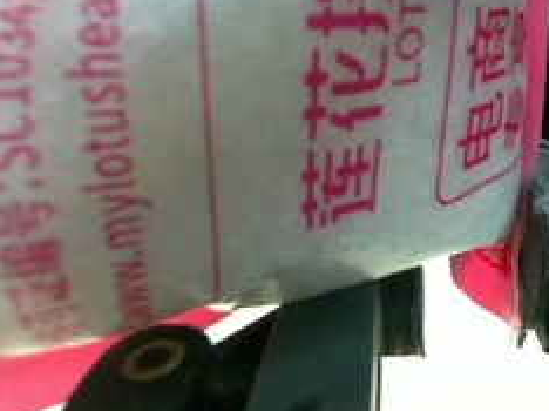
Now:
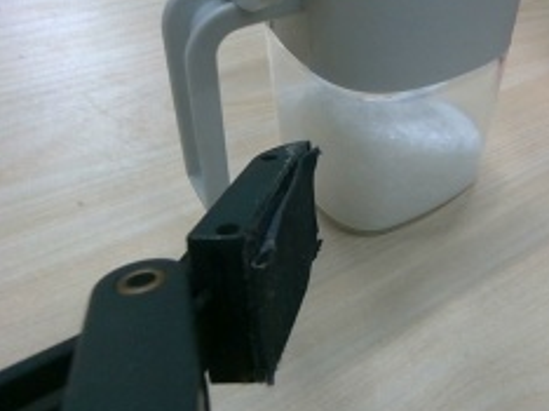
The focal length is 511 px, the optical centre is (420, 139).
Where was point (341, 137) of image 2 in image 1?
out of view
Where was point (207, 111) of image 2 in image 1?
out of view
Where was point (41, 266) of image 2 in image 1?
out of view
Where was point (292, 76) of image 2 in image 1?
out of view
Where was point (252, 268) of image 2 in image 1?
on the gripper
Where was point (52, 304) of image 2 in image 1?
out of view
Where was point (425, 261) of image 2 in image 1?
out of view
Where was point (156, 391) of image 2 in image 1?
on the gripper
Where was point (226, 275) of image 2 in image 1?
on the gripper
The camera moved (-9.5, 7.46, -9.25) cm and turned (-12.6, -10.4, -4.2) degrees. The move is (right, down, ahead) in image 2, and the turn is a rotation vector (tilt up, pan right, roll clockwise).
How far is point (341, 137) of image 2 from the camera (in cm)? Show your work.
Match in image 1: out of view, so can't triangulate
Depth ≈ 16.8 cm
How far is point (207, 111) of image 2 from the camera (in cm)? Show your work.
Match in image 1: out of view, so can't triangulate
Depth ≈ 14.4 cm
